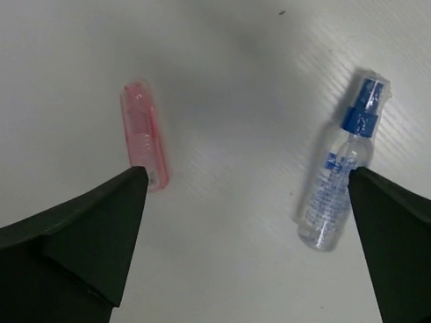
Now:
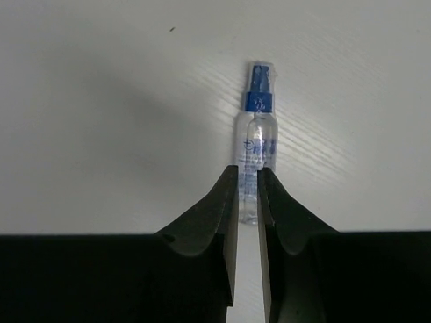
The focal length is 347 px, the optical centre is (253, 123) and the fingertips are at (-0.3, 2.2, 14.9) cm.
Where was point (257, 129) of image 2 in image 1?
[349, 153]
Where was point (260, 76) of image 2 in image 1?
[370, 94]
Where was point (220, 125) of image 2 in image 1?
[313, 121]
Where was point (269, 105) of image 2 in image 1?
[371, 130]
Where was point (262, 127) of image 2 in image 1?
[355, 152]
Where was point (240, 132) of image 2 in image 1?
[327, 147]
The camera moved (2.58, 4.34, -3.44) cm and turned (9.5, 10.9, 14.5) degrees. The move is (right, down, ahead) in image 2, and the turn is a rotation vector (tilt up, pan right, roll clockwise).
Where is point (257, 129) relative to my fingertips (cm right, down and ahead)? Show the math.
In image 1: (349, 153)
Lens distortion: small
Without the rotation = (349, 153) rotated by (-9.5, -10.9, -14.5) degrees = (294, 193)
Parallax in y = 193 - 129 = 64 px
Pixels from centre = 193 - 123 = 70 px
Depth = (focal length * move down - pixels from centre * move ahead) / parallax = (347 * 4.34 - 70 * (-3.44)) / 64 = (1505.98 - (-240.8)) / 64 = 1746.78 / 64 = 27.3 cm
Right of the camera = (x - centre x) * depth / focal length = (257 - 253) * 27.3 / 347 = 0.3 cm
Down from the camera = (y - centre y) * depth / focal length = (129 - 123) * 27.3 / 347 = 0.5 cm
From the fingertips = (right, down, depth) - fingertips = (0.3, 0.5, 27.3) - (-0.3, 2.2, 14.9) = (0.6, -1.7, 12.4) cm
Is that point where the fingertips would close? no
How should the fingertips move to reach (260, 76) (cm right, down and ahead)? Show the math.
In image 1: (370, 94)
Lens distortion: small
Without the rotation = (370, 94) rotated by (-9.5, -10.9, -14.5) degrees = (297, 132)
Parallax in y = 132 - 76 = 56 px
Pixels from centre = 132 - 123 = 9 px
Depth = (focal length * move down - pixels from centre * move ahead) / parallax = (347 * 4.34 - 9 * (-3.44)) / 56 = (1505.98 - (-30.96)) / 56 = 1536.94 / 56 = 27.4 cm
Right of the camera = (x - centre x) * depth / focal length = (260 - 253) * 27.4 / 347 = 0.6 cm
Down from the camera = (y - centre y) * depth / focal length = (76 - 123) * 27.4 / 347 = -3.7 cm
From the fingertips = (right, down, depth) - fingertips = (0.6, -3.7, 27.4) - (-0.3, 2.2, 14.9) = (0.9, -5.9, 12.5) cm
Is that point where the fingertips would close? no
